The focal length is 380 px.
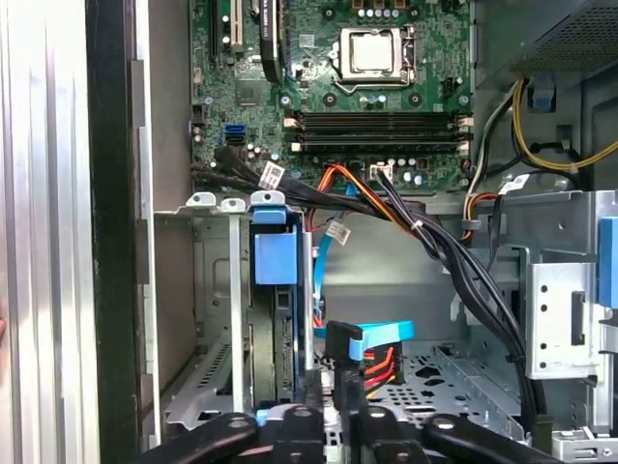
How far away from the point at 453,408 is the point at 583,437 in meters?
0.071

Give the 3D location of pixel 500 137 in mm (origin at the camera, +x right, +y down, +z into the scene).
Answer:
(173, -85, 344)

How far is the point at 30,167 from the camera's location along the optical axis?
34.9 centimetres

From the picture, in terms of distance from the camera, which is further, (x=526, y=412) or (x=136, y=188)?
(x=526, y=412)

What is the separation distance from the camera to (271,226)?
0.659 feet

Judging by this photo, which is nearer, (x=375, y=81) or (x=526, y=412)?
(x=526, y=412)

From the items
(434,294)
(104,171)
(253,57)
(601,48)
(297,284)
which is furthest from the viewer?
(434,294)

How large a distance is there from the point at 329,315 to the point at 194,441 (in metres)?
0.269

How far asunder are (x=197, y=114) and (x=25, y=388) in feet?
0.993

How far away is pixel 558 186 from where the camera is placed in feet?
1.079

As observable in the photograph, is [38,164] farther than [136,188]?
Yes

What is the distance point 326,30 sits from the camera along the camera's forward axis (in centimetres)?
33.2

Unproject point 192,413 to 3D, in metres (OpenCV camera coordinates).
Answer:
(-0.064, 0.100, 0.209)

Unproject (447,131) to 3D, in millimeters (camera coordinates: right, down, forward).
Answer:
(121, -87, 334)

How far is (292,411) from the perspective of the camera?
0.112 meters

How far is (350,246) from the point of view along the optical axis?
1.167ft

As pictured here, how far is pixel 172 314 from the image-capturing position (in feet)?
0.908

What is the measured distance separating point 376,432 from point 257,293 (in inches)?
4.54

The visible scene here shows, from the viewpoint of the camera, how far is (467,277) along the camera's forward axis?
0.246 meters

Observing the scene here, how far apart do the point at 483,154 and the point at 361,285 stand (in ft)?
0.523

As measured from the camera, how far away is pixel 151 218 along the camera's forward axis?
0.185 metres

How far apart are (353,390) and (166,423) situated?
0.392 ft

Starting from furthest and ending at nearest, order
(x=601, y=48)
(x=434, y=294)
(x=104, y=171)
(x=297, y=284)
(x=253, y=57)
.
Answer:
(x=434, y=294)
(x=253, y=57)
(x=601, y=48)
(x=297, y=284)
(x=104, y=171)
